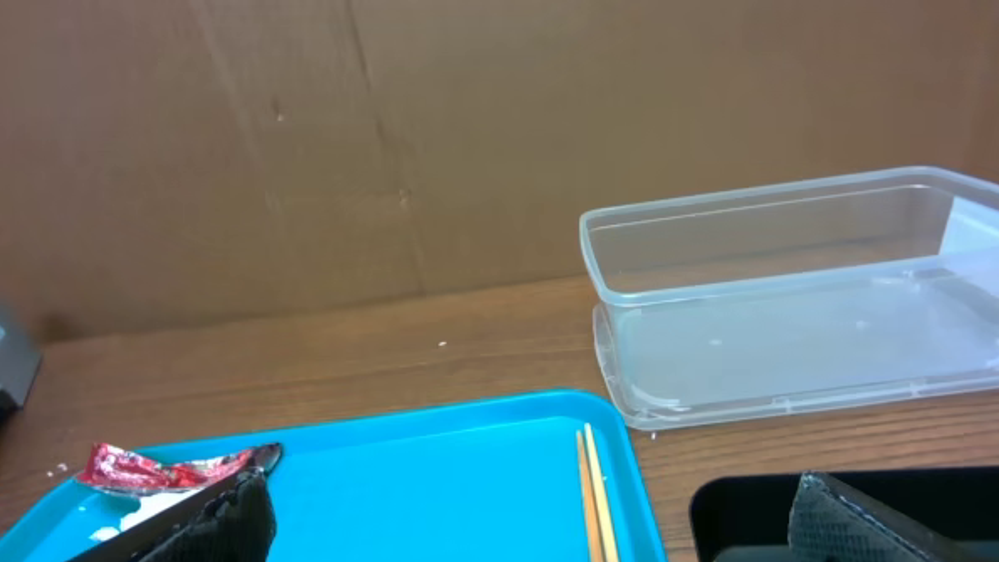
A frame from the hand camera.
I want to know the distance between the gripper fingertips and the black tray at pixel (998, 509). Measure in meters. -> It's 0.28 m.
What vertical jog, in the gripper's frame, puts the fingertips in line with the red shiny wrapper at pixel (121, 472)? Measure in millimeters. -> Shift 188 mm down.
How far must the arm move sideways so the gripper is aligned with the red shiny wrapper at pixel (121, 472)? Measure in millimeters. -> 279 mm to the left.
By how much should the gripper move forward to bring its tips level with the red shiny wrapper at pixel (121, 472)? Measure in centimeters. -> 21 cm more.
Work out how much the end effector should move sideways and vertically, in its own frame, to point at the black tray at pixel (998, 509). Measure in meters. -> It's 0.22 m to the right and 0.13 m down.
